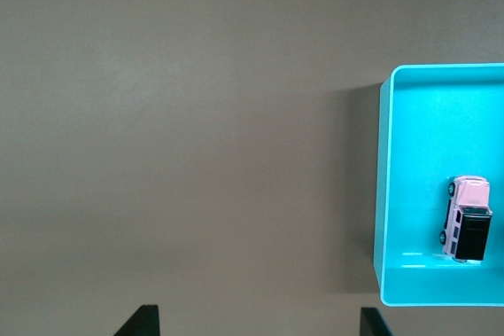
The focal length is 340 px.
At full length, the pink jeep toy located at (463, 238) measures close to 12.9 centimetres.
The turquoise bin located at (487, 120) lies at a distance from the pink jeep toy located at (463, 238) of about 18.3 centimetres.
